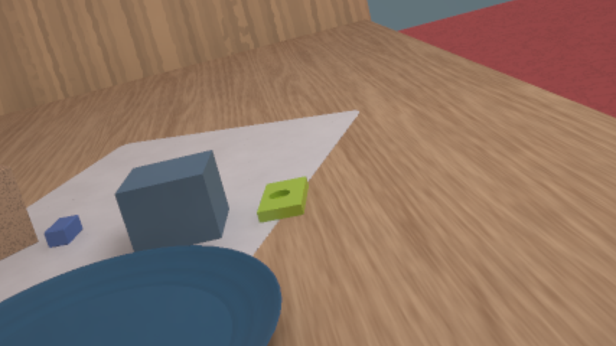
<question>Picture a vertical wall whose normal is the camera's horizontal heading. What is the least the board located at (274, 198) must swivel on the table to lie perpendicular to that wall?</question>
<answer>9 degrees</answer>
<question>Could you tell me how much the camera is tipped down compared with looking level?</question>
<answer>19 degrees</answer>
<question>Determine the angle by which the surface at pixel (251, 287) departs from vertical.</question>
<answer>68 degrees</answer>
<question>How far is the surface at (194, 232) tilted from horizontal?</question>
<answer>90 degrees</answer>
